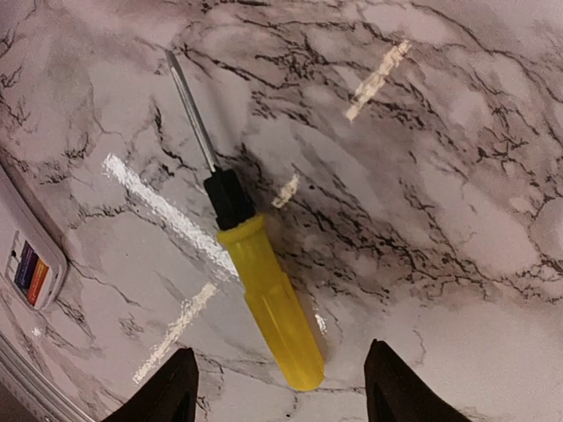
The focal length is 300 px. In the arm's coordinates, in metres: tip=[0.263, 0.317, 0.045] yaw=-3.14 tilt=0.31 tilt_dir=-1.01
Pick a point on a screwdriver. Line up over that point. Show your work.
Screwdriver: pixel (270, 298)
Going straight down, the gripper lands at: (287, 336)
Offset right in the image ~ -0.006 m
Offset up in the image ~ 0.016 m
Image right, in the arm's axes = (cos(yaw), sin(yaw)) = (cos(-3.14), sin(-3.14)) = (-1.000, -0.002)
Image up, in the arm's axes = (-sin(yaw), cos(yaw)) = (0.002, -1.000)
Move = offset right * image right + offset up * image up = -0.006 * (-1.000, -0.002) + 0.016 * (0.002, -1.000) = (0.006, -0.016) m
Goal = tip + move = (0.263, 0.317) + (0.006, -0.016) = (0.269, 0.301) m
Length of the move = sqrt(0.006**2 + (-0.016)**2) = 0.017 m
Lined up to begin with (within 0.02 m)? 0.017 < 0.02, so yes
